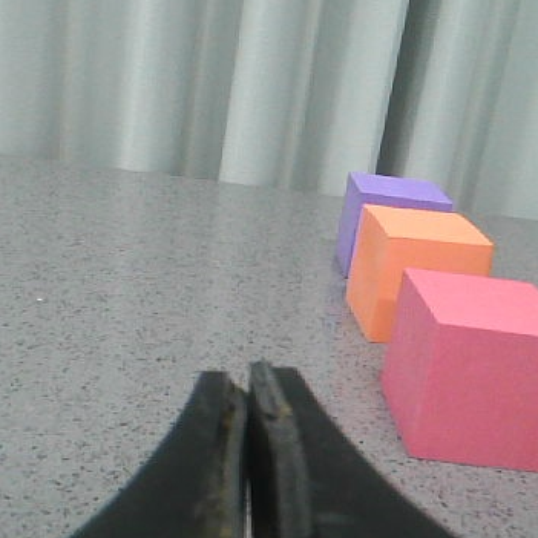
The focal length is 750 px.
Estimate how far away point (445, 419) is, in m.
0.301
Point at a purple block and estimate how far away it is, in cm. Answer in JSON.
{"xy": [364, 189], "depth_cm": 48.9}
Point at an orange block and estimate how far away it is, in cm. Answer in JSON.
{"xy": [399, 239], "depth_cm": 39.1}
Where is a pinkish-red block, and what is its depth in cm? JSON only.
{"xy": [483, 365], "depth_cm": 29.4}
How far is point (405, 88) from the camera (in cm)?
71.2
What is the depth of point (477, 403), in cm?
29.9
